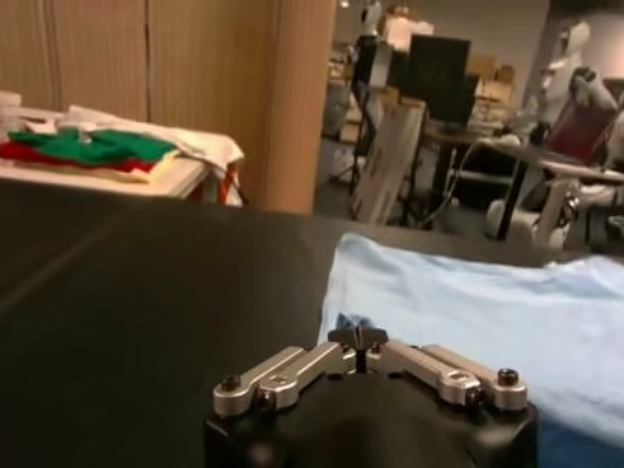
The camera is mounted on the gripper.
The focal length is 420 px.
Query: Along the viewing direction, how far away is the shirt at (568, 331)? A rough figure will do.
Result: ~43 centimetres.
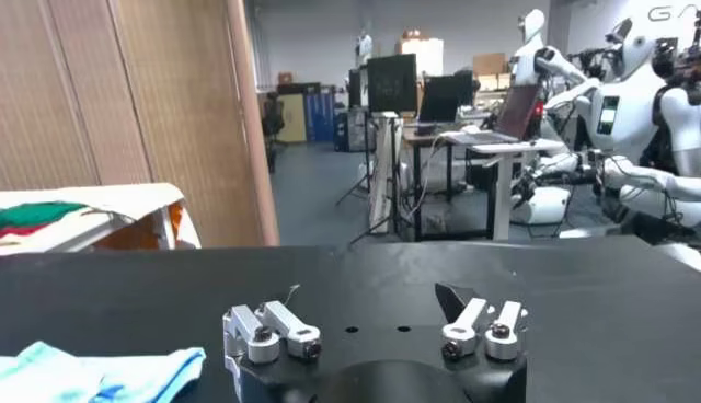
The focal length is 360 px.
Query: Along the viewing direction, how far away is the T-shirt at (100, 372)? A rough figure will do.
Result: ~37 centimetres.
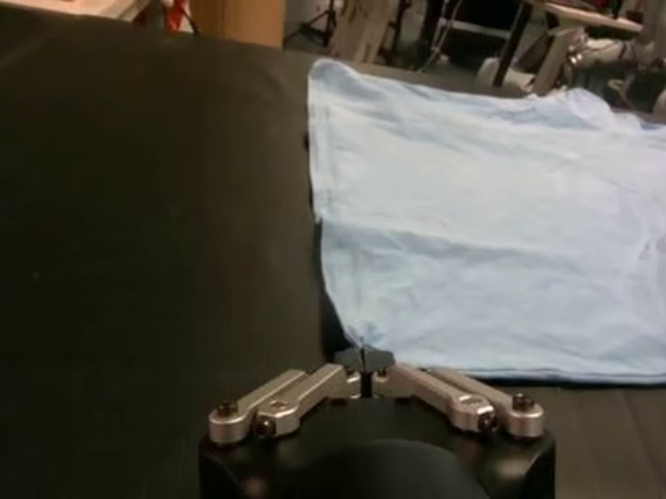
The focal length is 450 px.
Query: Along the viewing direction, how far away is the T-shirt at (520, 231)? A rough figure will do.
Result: ~35 centimetres.
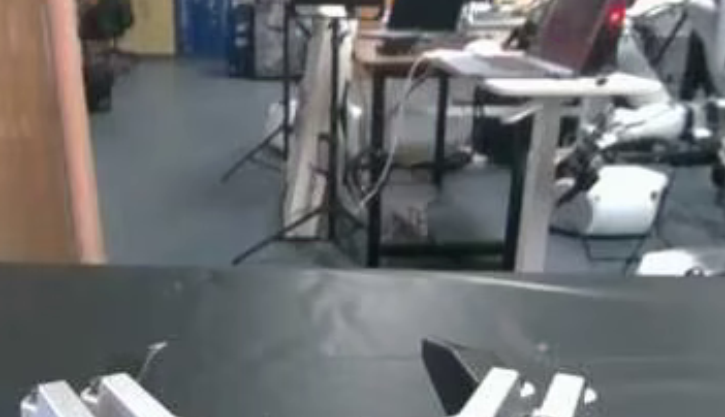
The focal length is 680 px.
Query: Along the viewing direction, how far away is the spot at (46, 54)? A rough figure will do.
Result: ~178 centimetres.
